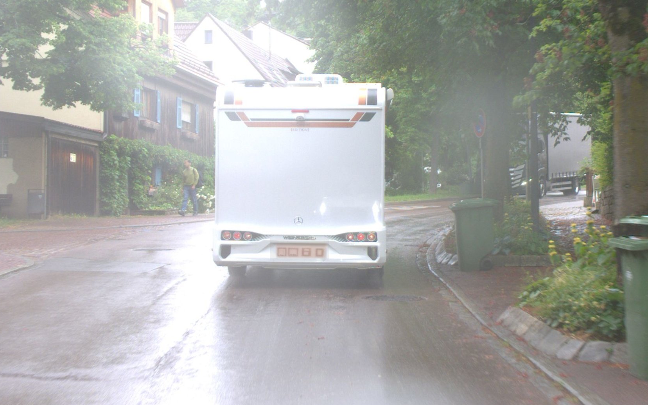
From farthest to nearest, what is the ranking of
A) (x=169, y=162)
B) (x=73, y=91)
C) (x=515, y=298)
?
(x=169, y=162) > (x=73, y=91) > (x=515, y=298)

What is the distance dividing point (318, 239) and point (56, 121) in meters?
22.8

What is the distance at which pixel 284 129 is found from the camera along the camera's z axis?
16.9 metres

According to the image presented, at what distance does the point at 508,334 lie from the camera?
12535 mm

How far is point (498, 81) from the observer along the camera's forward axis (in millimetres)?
22823

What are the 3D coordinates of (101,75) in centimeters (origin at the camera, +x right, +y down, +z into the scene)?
(-644, -364, 3860)

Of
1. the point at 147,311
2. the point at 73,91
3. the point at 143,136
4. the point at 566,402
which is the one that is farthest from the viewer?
the point at 143,136

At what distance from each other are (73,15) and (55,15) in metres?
1.70

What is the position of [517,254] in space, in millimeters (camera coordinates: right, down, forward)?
(3029, 808, 20956)

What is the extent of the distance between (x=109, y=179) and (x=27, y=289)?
25.9m

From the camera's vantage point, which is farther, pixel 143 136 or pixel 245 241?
pixel 143 136

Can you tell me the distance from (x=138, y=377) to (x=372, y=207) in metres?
7.28

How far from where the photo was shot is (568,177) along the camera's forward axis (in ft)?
210

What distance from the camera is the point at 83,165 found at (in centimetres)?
4035

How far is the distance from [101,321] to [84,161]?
27.8 meters

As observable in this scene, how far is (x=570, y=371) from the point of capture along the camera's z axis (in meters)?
10.2

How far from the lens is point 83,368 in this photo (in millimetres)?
10444

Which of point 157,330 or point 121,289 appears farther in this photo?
point 121,289

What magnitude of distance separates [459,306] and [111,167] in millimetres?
28660

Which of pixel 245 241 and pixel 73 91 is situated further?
pixel 73 91

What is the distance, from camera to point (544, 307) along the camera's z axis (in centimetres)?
1315

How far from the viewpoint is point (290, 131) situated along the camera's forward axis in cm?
1689

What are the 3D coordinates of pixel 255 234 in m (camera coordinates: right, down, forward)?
(-0.87, 0.40, 16.84)
